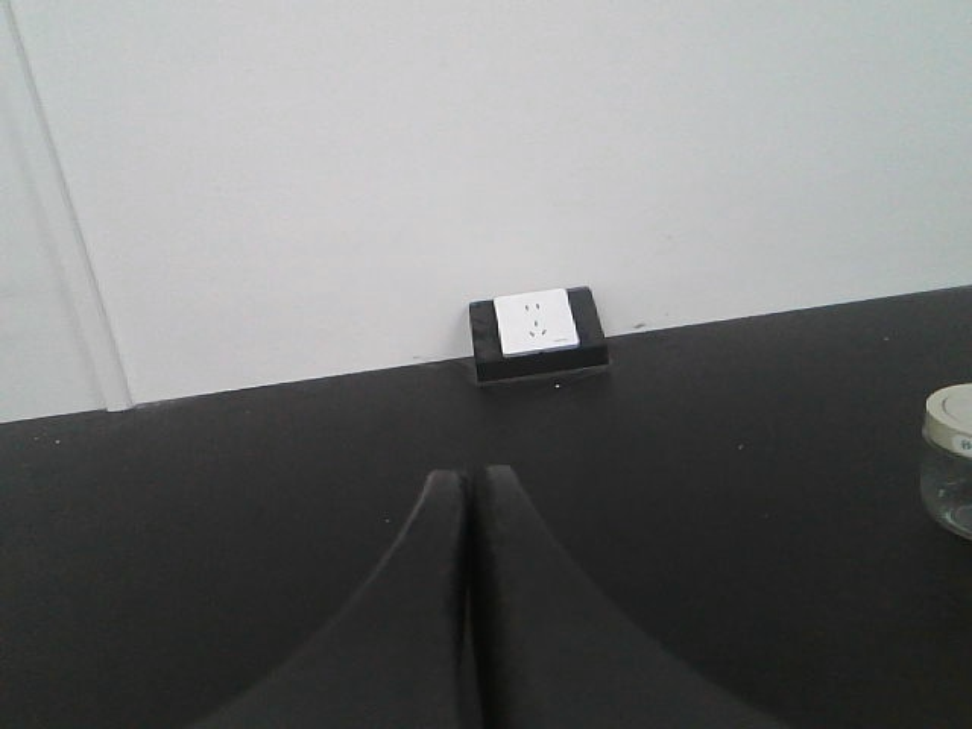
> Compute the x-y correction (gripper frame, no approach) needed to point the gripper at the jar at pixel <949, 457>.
29.5 cm to the right, 16.8 cm down.
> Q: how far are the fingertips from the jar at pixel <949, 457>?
44.2 cm.
